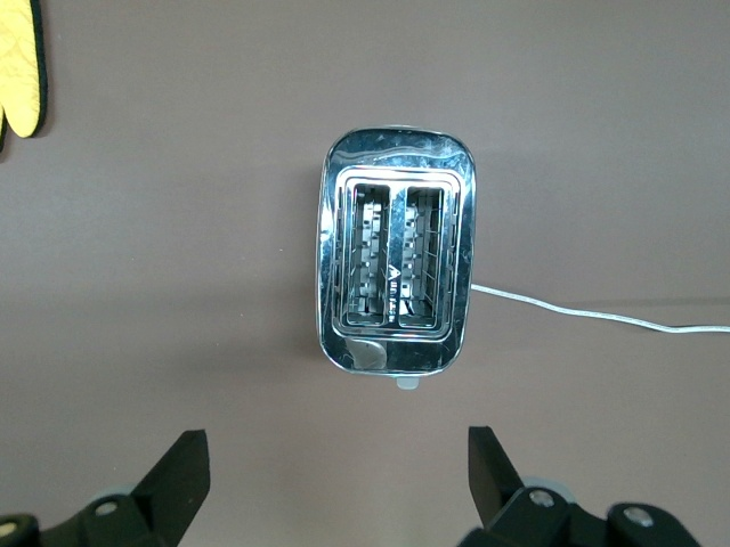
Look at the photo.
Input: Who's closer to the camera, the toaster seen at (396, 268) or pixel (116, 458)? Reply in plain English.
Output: In this photo, of the toaster seen at (396, 268) and pixel (116, 458), the one closer to the camera is the toaster seen at (396, 268).
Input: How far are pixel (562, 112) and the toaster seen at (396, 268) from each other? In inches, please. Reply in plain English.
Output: Taking depth into account, pixel (562, 112) and the toaster seen at (396, 268) are 13.9 inches apart.
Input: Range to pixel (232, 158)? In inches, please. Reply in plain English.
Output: The range from the camera to pixel (232, 158) is 23.8 inches.
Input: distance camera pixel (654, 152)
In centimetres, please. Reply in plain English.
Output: Pixel (654, 152) has a depth from the camera of 60.1 centimetres.
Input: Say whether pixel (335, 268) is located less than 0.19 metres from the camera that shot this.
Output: no
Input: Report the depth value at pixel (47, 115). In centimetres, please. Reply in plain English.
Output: Along the camera's viewing axis, pixel (47, 115) is 59.8 centimetres out.
